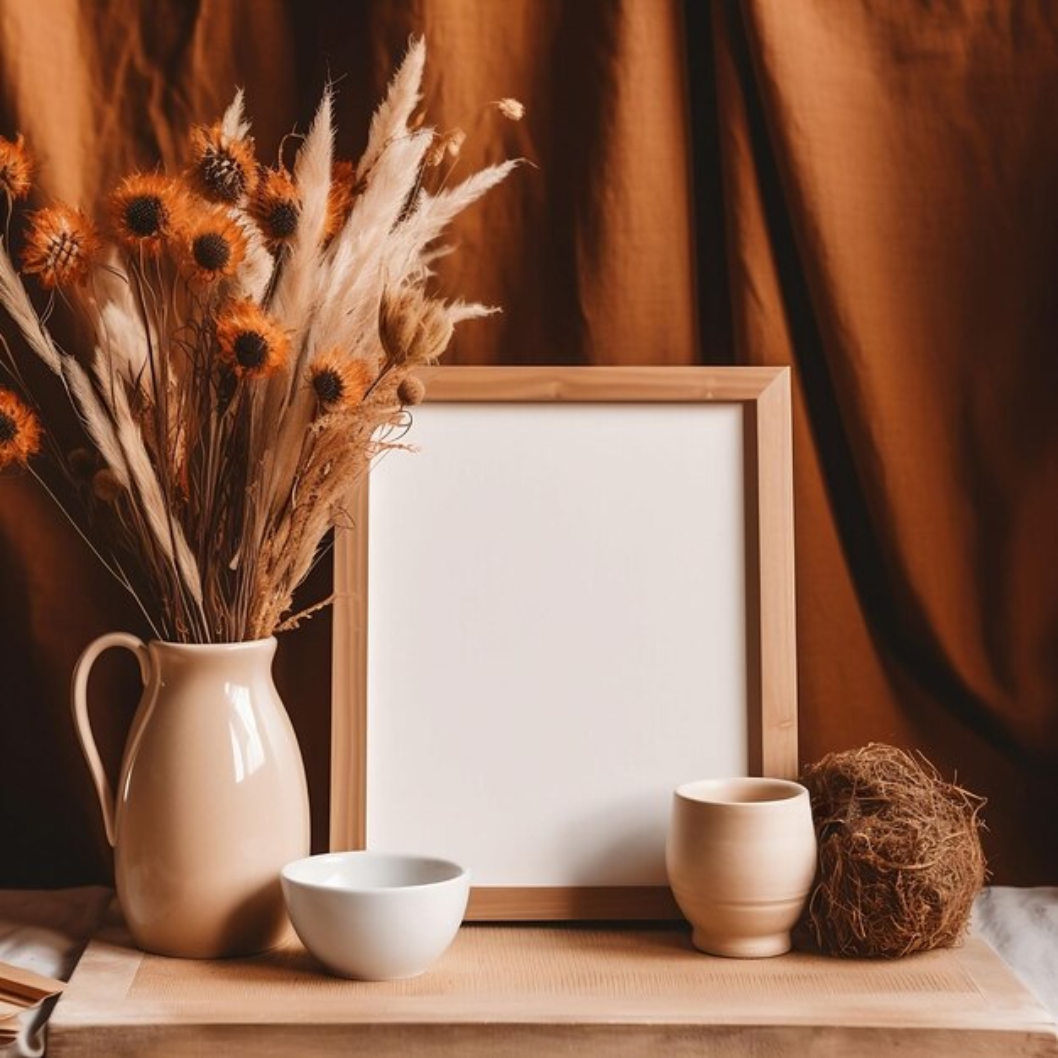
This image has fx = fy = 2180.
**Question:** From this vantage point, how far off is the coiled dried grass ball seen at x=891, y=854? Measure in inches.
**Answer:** That's 44.6 inches.

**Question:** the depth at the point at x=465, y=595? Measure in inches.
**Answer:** 48.6 inches, roughly.

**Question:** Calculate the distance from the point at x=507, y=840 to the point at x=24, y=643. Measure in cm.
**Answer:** They're about 32.4 centimeters apart.

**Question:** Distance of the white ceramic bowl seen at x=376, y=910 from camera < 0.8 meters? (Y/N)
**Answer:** N

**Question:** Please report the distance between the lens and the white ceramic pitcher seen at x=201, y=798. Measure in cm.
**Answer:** 114.1 centimeters, roughly.

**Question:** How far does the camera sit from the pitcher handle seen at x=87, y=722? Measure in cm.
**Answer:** Its depth is about 118.8 centimeters.

